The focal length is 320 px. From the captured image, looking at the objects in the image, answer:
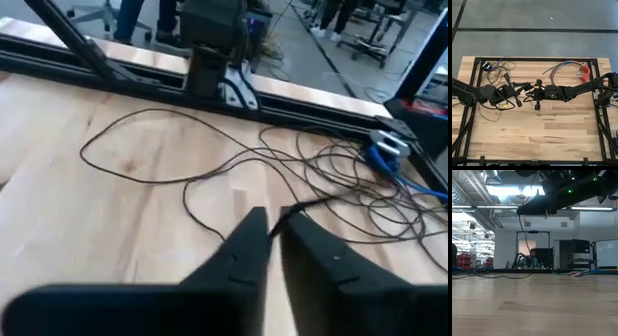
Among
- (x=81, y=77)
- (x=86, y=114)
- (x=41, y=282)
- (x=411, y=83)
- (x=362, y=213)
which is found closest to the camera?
(x=41, y=282)

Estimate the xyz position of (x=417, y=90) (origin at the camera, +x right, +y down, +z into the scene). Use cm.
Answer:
(135.9, -54.6, 213.2)

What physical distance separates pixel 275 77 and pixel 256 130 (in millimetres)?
2534

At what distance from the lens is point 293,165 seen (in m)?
0.430

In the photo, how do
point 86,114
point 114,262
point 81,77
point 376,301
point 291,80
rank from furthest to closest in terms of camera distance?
point 291,80, point 81,77, point 86,114, point 114,262, point 376,301

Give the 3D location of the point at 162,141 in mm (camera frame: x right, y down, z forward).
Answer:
(-77, -33, 407)

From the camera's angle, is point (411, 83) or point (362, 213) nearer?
point (362, 213)

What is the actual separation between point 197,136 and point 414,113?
75.94 inches

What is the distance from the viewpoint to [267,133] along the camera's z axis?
1.568 ft

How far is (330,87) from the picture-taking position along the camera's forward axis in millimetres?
2954

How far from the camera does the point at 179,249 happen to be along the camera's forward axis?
0.954 feet

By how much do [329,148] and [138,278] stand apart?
34.2cm

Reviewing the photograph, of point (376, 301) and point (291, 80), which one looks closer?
point (376, 301)

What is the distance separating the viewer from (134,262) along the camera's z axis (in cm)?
27.1

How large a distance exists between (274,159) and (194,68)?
17.3 centimetres

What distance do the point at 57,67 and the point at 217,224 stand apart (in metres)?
0.326

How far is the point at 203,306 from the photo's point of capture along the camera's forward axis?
3.4cm

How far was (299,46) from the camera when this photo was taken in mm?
3734

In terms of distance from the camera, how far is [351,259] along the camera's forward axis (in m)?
0.066

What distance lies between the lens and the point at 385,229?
37.1 centimetres

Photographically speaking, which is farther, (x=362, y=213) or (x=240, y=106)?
(x=240, y=106)

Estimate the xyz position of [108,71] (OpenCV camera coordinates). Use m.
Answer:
(-0.161, -0.136, 0.451)

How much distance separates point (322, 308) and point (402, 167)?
19.98 inches
